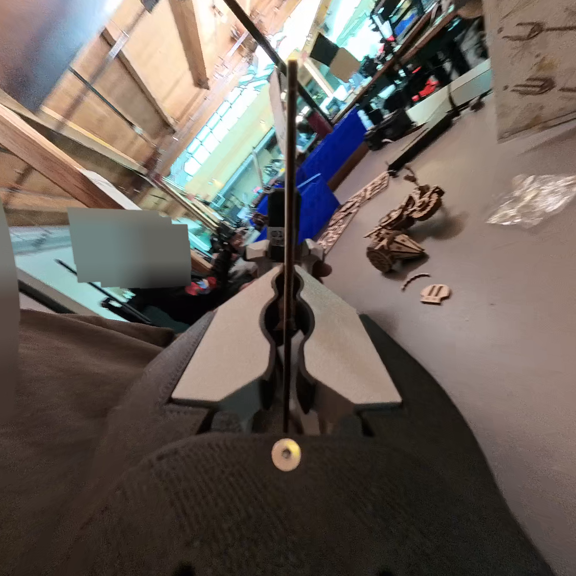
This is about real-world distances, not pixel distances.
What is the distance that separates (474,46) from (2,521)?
328.2cm

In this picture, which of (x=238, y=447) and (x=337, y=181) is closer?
(x=238, y=447)

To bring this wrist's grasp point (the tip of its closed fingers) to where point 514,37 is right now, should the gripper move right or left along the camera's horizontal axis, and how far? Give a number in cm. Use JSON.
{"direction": "right", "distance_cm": 22.2}

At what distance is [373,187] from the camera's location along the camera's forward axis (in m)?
0.558

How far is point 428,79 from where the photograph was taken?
2.293 metres

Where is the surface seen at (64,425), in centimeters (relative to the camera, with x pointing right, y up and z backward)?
(-19.8, -12.2, -21.5)

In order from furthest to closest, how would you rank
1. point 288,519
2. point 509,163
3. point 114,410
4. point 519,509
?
point 509,163 → point 114,410 → point 519,509 → point 288,519

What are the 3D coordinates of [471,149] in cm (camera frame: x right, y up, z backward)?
(26.9, 20.3, -35.5)

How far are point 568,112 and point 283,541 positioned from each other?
1.325ft

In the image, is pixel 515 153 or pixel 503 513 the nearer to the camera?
pixel 503 513

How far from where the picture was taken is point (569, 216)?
7.44 inches

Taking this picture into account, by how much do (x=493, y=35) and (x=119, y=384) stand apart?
0.538m

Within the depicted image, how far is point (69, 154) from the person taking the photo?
366.3 cm

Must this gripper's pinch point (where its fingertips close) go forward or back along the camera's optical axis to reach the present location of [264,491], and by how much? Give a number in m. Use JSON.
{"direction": "back", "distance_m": 0.108}

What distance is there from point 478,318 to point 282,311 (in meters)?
0.160

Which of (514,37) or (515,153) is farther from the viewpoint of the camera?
(515,153)

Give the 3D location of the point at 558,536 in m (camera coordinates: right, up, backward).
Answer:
(0.119, -0.109, -0.106)

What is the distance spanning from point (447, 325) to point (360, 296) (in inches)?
5.24

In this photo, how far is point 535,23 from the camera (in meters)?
0.225

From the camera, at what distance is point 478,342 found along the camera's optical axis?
0.181 metres

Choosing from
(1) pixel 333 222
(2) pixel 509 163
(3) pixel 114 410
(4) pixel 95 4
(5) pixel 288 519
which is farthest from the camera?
(4) pixel 95 4

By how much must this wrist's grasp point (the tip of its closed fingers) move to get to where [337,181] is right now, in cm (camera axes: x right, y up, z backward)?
(18.1, 37.2, -72.4)

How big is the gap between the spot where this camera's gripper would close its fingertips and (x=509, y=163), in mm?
311

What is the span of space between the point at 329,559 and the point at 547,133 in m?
0.414

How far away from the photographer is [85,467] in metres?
0.198

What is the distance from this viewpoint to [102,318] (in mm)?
368

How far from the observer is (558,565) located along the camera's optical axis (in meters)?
0.101
